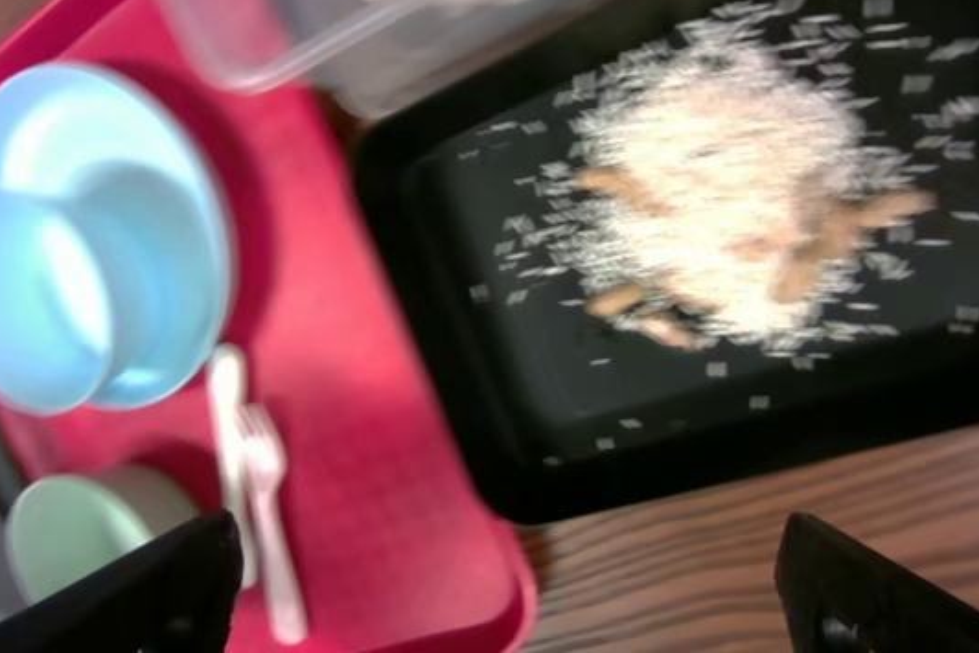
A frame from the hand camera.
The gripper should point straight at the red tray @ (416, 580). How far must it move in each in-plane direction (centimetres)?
left: 5.2, down: 19.9
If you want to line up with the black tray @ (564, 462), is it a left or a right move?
right
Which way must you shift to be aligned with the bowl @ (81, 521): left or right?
left
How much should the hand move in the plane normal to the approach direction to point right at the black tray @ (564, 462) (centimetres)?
right: 2.7, down: 11.4
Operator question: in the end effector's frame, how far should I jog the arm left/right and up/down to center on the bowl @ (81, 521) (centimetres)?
left: 27.3, down: 20.2
